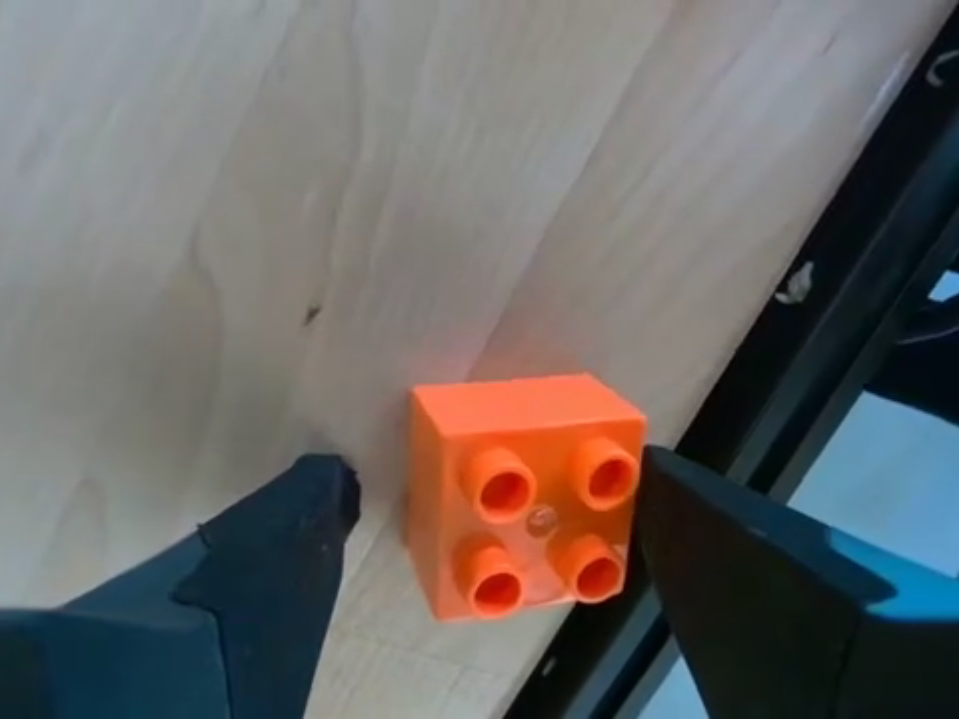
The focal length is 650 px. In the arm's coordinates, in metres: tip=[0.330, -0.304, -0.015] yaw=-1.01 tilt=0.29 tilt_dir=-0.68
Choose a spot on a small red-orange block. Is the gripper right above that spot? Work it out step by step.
Small red-orange block: at (526, 496)
Spot straight below the gripper: (480, 479)
Gap right in the picture: about -0.002 m
Gap up in the picture: about 0.007 m, ignoring height (the point only appears below the landing spot because of the viewpoint)
Picture right, in the arm's axes = (cos(yaw), sin(yaw)) = (cos(-1.01), sin(-1.01)) = (0.532, -0.847)
Picture up, in the arm's axes = (-sin(yaw), cos(yaw)) = (0.847, 0.532)
Move = gap right * picture right + gap up * picture up = -0.002 * (0.532, -0.847) + 0.007 * (0.847, 0.532) = (0.005, 0.005) m
Target = tip + move = (0.330, -0.304) + (0.005, 0.005) = (0.335, -0.299) m
Distance to move = sqrt(0.005^2 + 0.005^2) = 0.007 m
Lined up (within 0.02 m)? 0.007 < 0.02, so yes
